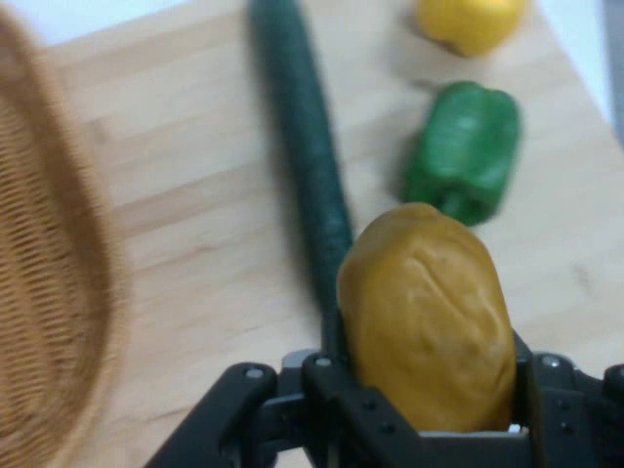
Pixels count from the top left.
- the basket at (50, 284) z-depth: 38.1 cm.
- the point at (224, 394) depth estimate: 12.3 cm.
- camera-to-point at (495, 186) distance: 34.3 cm.
- the point at (93, 321) camera depth: 36.5 cm.
- the potato at (424, 317) camera range: 14.0 cm.
